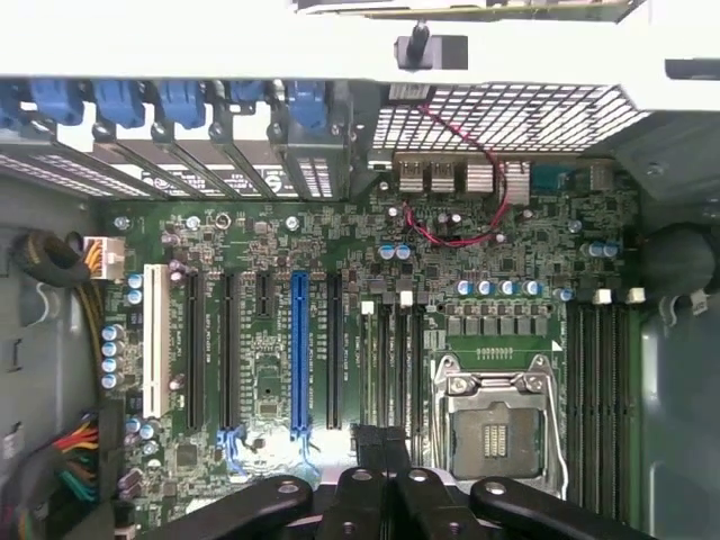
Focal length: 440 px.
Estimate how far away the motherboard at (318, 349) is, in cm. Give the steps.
Physical span ≈ 27.5 cm
Opposite edges: (108, 366), (572, 329)
Span in the image = √((572 − 108)² + (366 − 329)²) = 465 px
Depth = focal length × physical span ÷ span in the image = 440 × 27.5 ÷ 465 = 26.0 cm
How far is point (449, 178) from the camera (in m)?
0.252
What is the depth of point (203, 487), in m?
0.261
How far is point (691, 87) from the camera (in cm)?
13.4
